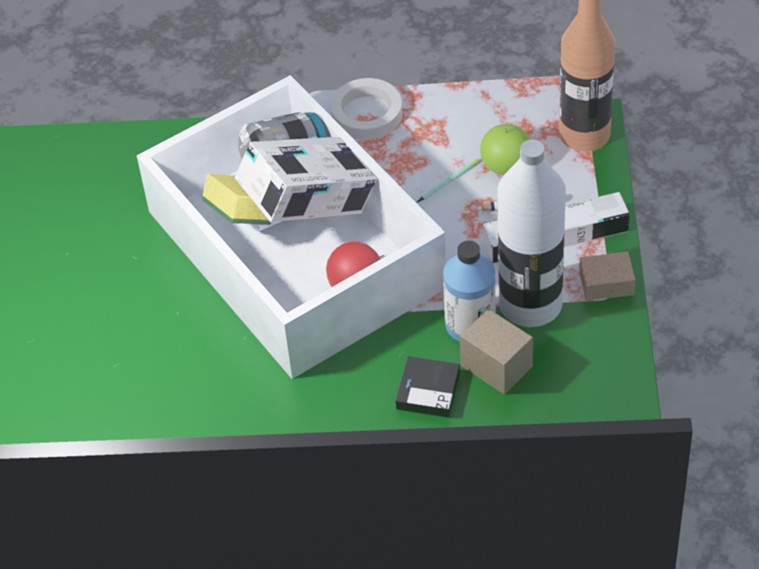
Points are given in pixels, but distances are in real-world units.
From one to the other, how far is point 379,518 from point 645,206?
1.40 metres

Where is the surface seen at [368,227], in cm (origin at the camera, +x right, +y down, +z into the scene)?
(-1.7, -8.3, 278.6)

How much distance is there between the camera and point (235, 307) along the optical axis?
2.69 meters

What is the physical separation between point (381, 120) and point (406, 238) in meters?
0.26

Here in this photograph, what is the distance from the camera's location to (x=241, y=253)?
2.77 m

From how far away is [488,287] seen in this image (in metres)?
2.57

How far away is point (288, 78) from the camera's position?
282.1cm

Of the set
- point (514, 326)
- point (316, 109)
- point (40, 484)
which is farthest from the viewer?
point (316, 109)

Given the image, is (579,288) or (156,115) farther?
(156,115)

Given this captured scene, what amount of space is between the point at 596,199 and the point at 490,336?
0.31 m

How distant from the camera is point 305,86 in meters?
3.93

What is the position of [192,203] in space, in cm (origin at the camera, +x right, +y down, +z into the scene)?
(-27.3, -11.9, 283.4)

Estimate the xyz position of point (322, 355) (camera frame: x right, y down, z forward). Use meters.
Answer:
(-0.077, 0.096, 2.633)

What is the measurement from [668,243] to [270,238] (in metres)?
1.09

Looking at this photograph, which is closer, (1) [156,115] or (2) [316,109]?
(2) [316,109]

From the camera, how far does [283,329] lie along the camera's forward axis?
254.6 cm

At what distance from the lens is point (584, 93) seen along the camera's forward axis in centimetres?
276.8

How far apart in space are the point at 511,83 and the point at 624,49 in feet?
3.45

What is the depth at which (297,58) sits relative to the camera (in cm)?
398.5

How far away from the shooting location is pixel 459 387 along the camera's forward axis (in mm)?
2603

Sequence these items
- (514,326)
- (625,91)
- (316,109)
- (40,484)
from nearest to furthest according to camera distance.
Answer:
(40,484)
(514,326)
(316,109)
(625,91)

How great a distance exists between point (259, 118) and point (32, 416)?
0.55 meters

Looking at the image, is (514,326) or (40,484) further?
(514,326)
